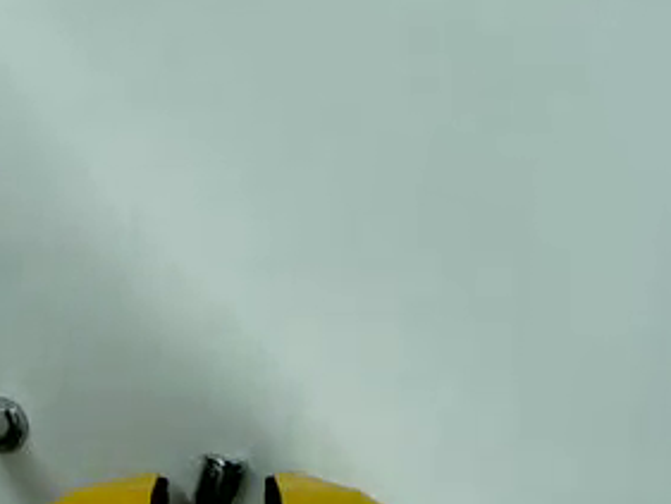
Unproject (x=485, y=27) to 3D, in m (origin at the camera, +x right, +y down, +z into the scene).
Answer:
(0.067, -0.092, 0.191)

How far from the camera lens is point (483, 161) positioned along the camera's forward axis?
16.8cm

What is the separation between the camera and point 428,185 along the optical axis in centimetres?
16.2

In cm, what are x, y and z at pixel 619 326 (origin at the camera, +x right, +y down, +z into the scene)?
(10.2, 2.5, 15.6)

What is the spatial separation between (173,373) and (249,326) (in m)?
0.026

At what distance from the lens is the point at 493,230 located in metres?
0.160

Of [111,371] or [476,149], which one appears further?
[476,149]

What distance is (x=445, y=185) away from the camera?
0.536 feet

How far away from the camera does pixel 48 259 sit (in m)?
0.138

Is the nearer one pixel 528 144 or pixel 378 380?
pixel 378 380

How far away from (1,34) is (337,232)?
16.4cm

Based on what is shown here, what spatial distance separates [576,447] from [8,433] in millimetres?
174

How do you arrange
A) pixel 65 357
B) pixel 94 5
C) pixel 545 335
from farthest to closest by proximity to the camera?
pixel 94 5, pixel 545 335, pixel 65 357

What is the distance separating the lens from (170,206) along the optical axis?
0.149 meters

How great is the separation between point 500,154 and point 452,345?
7.0cm

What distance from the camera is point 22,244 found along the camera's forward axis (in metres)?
0.138

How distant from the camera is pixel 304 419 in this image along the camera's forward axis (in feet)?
0.441

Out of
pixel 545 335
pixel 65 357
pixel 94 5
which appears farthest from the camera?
pixel 94 5

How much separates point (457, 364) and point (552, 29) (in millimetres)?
154

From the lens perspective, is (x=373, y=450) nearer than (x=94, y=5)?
Yes

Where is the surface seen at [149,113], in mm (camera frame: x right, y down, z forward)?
(-62, -48, 159)

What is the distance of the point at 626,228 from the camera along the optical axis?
0.169 meters

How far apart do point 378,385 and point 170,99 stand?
4.56 inches
